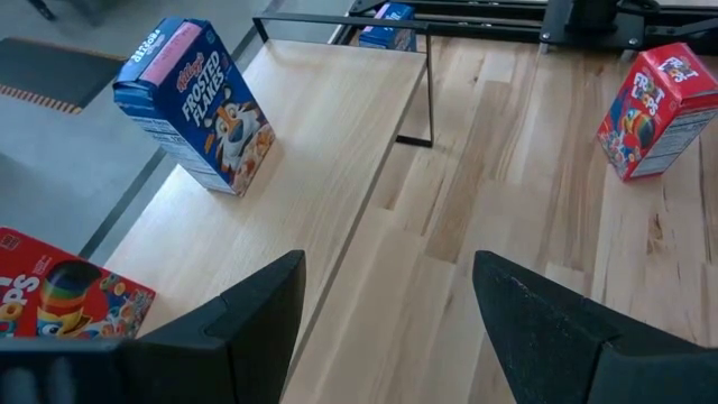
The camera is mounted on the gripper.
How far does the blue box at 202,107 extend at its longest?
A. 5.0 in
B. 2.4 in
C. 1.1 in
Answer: A
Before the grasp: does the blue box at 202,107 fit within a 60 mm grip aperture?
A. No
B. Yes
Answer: A
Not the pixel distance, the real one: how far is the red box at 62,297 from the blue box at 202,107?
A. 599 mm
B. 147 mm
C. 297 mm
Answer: B
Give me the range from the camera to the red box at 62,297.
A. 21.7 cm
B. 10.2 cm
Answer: A
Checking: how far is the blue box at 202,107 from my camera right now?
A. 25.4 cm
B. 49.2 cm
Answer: A
